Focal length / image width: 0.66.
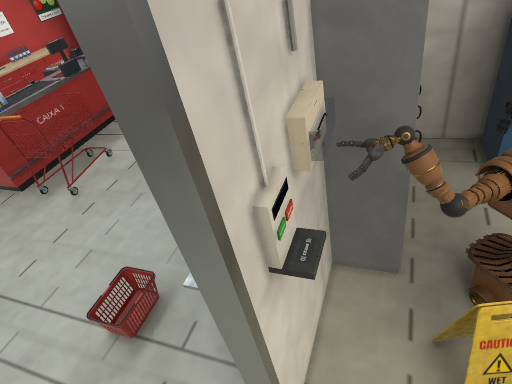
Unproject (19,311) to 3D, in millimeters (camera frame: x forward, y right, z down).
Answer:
(2675, -1855, 937)

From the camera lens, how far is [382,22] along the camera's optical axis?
4.521 feet

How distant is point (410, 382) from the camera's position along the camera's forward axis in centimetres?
177.5

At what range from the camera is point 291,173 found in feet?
4.457

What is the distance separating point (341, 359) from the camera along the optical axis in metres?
1.930

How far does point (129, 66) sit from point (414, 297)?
2155mm

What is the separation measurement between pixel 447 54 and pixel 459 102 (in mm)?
470

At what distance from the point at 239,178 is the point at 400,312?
5.489ft

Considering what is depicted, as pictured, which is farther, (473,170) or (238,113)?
(473,170)

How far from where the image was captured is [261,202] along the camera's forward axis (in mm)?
1002

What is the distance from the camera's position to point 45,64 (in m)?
6.377

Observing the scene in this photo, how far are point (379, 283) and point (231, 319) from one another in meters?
1.507

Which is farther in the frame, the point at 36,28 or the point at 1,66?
the point at 36,28

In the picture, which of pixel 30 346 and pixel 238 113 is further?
pixel 30 346

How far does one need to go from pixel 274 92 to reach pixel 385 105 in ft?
2.382

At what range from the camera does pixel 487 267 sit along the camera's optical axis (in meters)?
1.895

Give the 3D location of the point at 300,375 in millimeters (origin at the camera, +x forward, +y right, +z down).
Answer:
(1770, 231, 952)

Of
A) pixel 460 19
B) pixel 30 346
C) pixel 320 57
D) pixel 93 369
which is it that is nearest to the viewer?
pixel 320 57

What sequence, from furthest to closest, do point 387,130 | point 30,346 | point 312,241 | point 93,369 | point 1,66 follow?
point 1,66 > point 30,346 > point 93,369 > point 387,130 > point 312,241

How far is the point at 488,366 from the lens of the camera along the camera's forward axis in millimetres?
1507

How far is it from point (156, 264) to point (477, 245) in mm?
2279

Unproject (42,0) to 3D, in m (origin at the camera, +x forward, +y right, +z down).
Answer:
(6.820, -4.269, -3.829)

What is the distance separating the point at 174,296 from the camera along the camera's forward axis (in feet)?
8.198
